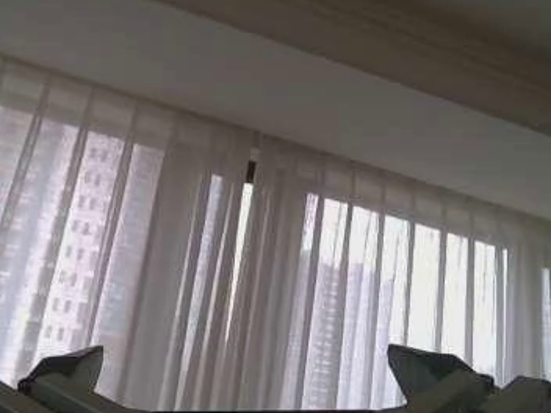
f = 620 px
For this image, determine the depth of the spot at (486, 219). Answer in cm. 318.6 cm
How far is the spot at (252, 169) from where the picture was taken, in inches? 109.8 in
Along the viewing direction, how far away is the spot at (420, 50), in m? 2.072 m
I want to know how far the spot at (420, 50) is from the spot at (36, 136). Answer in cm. 145.9 cm
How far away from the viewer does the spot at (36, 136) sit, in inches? 93.2 in
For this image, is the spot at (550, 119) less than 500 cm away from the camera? yes
